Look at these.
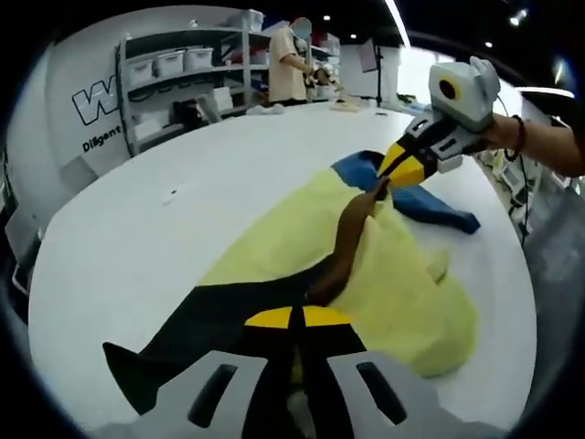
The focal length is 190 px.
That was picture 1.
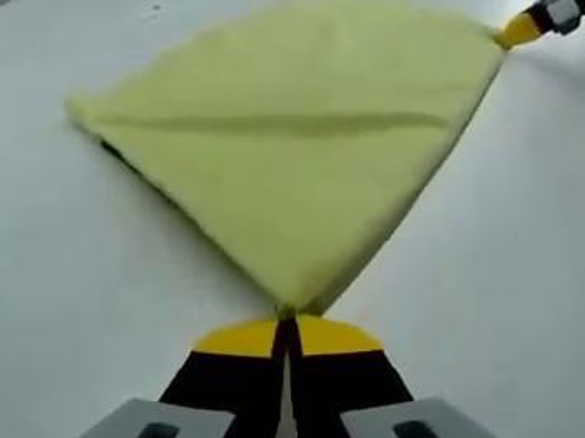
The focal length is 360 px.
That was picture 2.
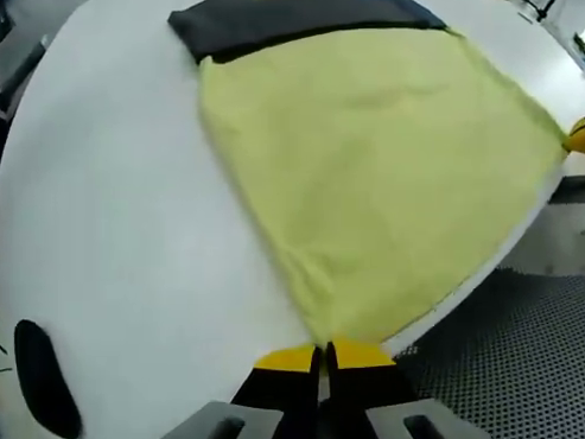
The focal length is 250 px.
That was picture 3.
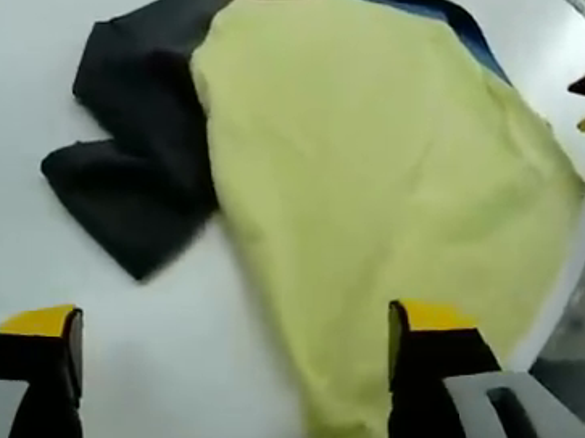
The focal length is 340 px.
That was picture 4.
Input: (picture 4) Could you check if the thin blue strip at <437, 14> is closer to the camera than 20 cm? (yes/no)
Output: no
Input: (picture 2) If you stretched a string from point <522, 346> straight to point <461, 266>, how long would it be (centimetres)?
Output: 4.8 cm
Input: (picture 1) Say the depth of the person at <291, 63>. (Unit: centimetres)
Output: 109.4 cm
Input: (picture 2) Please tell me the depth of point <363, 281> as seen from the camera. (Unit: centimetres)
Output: 14.5 cm
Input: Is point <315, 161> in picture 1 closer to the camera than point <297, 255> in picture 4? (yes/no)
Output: no
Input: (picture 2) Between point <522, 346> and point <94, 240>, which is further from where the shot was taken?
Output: point <94, 240>
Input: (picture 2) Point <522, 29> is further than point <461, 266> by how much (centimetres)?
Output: 11.7 cm
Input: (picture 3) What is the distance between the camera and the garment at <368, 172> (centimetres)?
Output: 15.0 cm
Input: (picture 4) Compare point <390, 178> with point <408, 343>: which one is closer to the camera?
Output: point <408, 343>
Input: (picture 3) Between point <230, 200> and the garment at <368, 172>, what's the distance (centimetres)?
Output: 8.5 cm
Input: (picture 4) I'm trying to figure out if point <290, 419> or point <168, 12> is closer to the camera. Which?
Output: point <290, 419>
